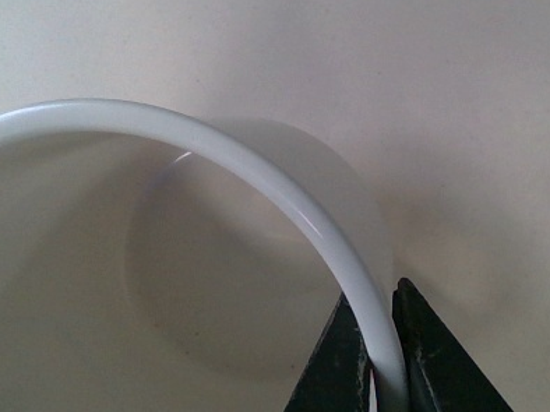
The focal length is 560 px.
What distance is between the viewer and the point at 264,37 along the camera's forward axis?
18.2 centimetres

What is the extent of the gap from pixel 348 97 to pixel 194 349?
3.59 inches

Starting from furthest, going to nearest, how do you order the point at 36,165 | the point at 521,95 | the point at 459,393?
the point at 521,95 > the point at 36,165 > the point at 459,393

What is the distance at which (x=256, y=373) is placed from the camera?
168mm

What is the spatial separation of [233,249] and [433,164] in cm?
6.9

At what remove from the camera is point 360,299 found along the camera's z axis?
76mm

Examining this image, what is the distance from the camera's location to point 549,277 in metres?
0.171

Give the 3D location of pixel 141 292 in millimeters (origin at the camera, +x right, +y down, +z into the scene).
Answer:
(-38, 25, 169)

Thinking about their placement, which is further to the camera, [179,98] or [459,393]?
[179,98]

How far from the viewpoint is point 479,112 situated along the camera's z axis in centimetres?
17.1

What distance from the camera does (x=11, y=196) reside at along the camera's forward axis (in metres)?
0.105

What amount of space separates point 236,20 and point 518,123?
98mm

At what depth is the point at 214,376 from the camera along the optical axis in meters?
0.166

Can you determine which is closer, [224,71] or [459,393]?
[459,393]

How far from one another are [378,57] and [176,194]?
0.077 metres

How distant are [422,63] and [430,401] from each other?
5.06 inches

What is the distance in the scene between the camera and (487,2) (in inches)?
6.62

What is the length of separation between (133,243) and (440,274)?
0.096 m

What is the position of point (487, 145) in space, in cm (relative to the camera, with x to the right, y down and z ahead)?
(6.8, -1.9, 17.1)

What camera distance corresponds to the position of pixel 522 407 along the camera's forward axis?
0.175 m

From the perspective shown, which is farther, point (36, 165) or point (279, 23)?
point (279, 23)

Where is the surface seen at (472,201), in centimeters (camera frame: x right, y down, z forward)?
(6.3, -0.1, 17.3)

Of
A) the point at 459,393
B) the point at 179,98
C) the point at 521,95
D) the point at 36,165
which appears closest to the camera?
the point at 459,393
